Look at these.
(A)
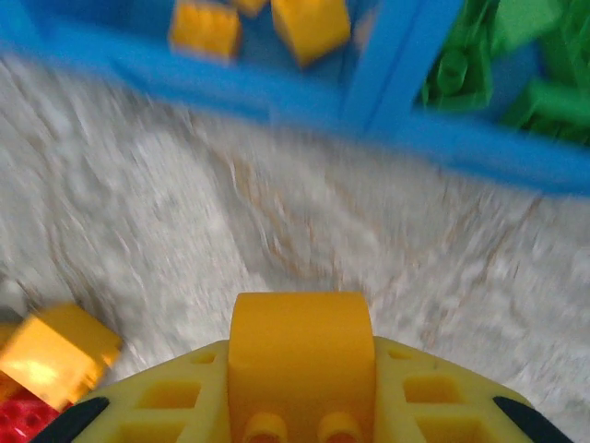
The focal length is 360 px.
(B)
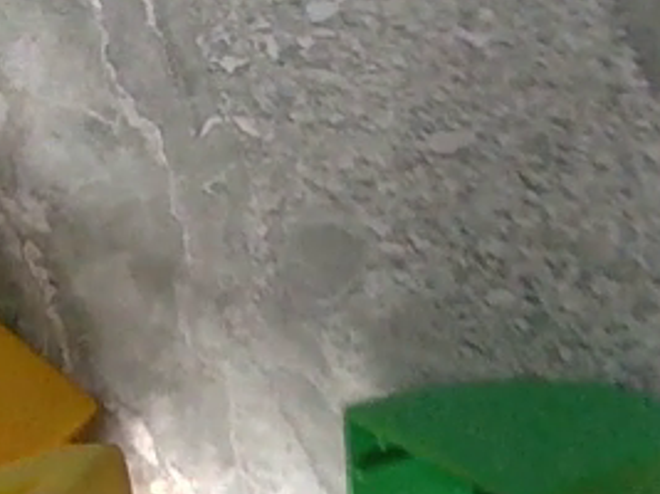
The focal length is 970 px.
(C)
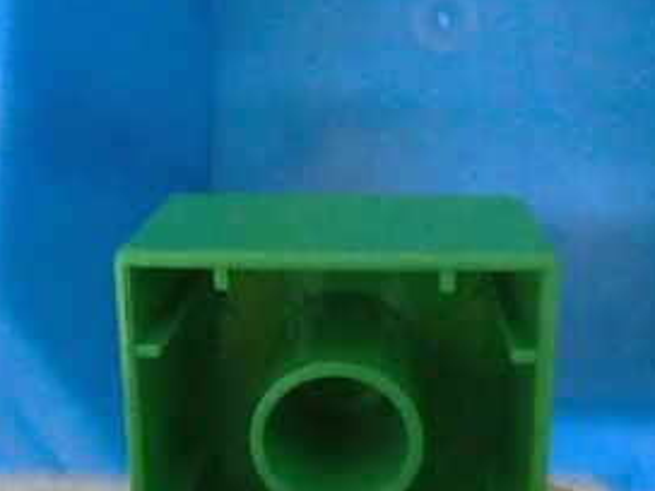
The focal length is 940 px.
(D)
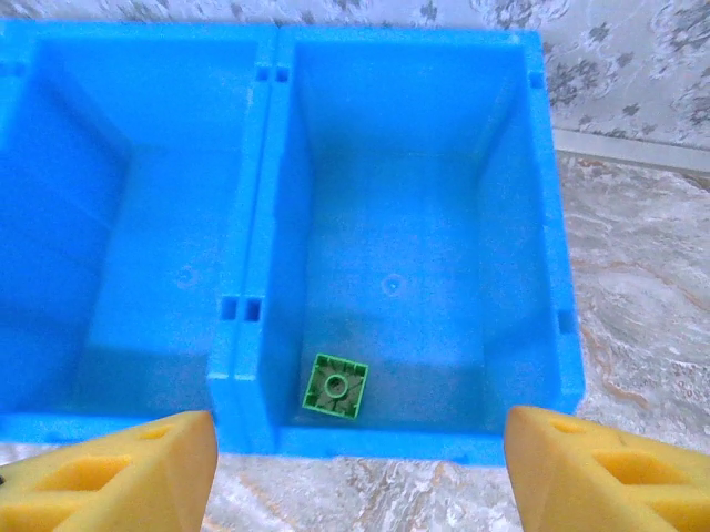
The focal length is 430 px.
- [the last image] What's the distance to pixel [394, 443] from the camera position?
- About 230 millimeters.
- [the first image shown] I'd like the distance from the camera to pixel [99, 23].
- About 177 millimeters.
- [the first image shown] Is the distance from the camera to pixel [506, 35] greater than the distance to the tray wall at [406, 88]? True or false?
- True.
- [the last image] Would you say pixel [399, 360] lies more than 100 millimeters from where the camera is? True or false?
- True.
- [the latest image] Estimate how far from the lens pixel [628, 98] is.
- Approximately 338 millimeters.
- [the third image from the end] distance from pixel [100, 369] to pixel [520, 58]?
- It comes to 70 millimeters.
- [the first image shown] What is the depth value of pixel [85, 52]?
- Somewhere near 152 millimeters.
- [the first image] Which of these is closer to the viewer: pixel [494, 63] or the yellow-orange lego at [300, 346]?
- That would be the yellow-orange lego at [300, 346].
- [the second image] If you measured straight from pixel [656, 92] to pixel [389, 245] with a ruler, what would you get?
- My estimate is 38 millimeters.
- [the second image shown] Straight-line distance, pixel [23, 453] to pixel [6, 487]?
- I get 34 millimeters.
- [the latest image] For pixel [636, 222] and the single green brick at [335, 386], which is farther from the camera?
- Probably pixel [636, 222].
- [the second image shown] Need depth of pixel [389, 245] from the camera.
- The depth is 123 millimeters.
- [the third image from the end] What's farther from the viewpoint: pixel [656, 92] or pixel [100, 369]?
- Pixel [100, 369] sits farther back.
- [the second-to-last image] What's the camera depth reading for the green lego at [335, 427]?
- Roughly 79 millimeters.
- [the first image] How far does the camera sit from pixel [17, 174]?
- 206 millimeters, roughly.
